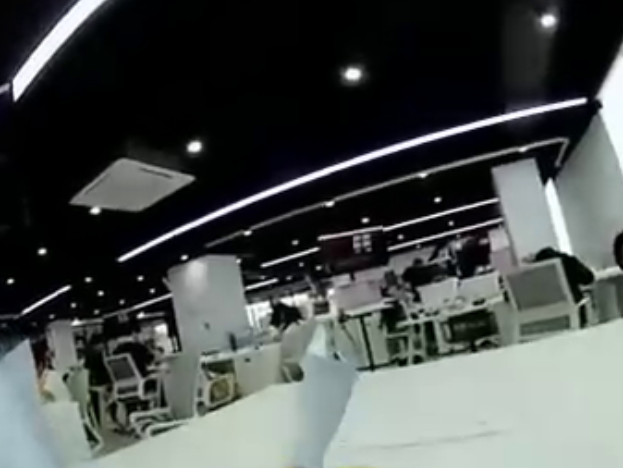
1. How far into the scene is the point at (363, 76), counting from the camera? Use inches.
The camera is 115.7 in from the point at (363, 76).
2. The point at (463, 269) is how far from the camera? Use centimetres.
Maybe 488.2 cm.
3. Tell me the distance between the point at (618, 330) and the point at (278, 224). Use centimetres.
461.5 cm or so.
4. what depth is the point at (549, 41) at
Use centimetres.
About 246.1 cm.
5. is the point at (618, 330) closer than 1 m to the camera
Yes
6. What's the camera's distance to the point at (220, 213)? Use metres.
Around 4.460 m.
